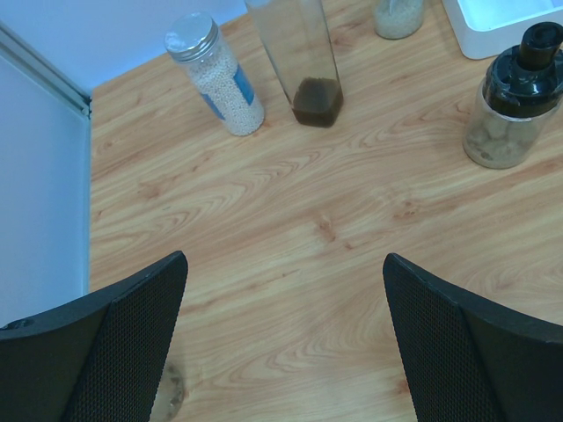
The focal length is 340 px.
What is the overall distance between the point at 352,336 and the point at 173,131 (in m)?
0.39

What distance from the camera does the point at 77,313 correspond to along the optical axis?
8.1 cm

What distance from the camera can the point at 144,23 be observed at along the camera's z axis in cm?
57.1

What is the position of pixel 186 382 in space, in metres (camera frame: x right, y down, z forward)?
(-0.108, 0.182, 0.365)

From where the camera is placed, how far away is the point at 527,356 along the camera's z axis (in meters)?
0.06

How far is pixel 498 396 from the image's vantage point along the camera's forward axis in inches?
2.72

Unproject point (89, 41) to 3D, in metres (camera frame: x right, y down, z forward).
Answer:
(-0.335, -0.291, 0.574)

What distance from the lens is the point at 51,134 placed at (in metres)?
0.56

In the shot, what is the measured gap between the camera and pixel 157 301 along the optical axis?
11.5cm

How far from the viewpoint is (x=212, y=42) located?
0.35 metres

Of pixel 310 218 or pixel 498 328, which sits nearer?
pixel 498 328

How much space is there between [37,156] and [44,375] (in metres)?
0.59

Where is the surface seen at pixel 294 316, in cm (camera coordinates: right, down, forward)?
(0.7, 10.8, 35.8)

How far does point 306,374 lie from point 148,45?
0.59 meters

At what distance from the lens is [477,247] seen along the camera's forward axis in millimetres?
329

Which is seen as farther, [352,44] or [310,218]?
[352,44]

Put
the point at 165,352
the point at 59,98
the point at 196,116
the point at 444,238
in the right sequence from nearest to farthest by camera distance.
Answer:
the point at 165,352, the point at 444,238, the point at 196,116, the point at 59,98

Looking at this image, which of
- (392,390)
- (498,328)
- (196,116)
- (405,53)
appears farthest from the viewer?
(196,116)

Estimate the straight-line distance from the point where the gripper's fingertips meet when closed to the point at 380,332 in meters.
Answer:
0.22

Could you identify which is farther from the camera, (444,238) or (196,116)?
(196,116)

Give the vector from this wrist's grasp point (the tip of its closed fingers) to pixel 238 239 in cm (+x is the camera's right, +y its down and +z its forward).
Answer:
(-5.7, 1.1, 26.4)

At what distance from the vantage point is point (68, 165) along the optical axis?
1.893 feet

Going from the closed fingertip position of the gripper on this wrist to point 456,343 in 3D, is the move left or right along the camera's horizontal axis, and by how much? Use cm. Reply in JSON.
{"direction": "right", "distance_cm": 4.3}

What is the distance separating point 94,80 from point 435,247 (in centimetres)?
65.3

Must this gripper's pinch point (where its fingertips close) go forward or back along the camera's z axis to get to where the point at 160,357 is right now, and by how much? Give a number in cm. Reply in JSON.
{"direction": "back", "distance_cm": 3.1}

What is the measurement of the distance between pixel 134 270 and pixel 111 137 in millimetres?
245

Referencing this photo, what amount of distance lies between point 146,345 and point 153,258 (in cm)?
35.8
